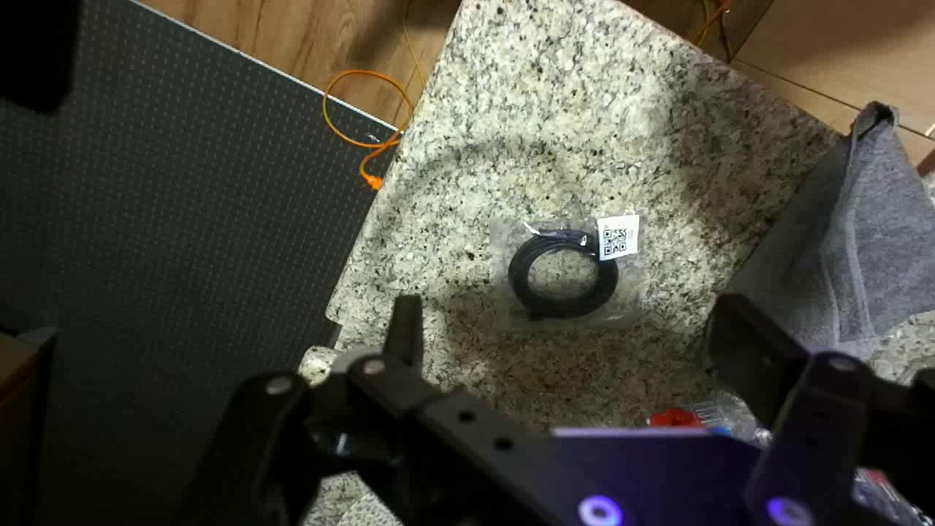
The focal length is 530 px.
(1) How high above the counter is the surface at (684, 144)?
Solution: Its height is 0.0 cm.
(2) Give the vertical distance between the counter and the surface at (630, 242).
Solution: Its height is 1.8 cm.
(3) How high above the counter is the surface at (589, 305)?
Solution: It's 1.8 cm up.
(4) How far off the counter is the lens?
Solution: It's 59.0 cm up.
